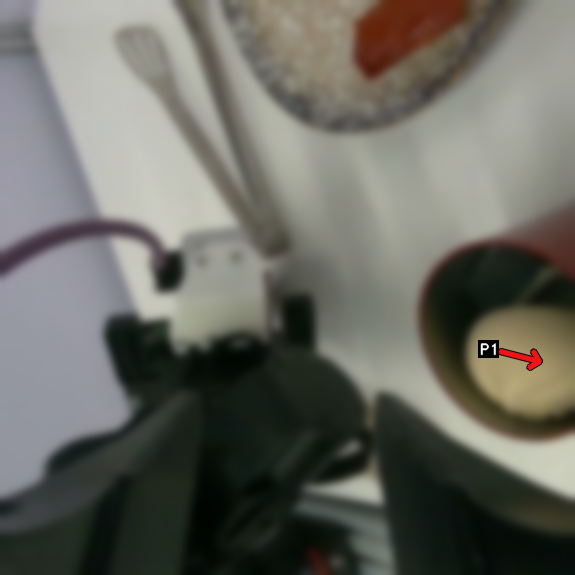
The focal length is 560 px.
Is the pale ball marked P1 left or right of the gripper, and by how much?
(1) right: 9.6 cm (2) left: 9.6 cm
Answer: 1
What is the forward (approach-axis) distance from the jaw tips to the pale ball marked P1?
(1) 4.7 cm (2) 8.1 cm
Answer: 1
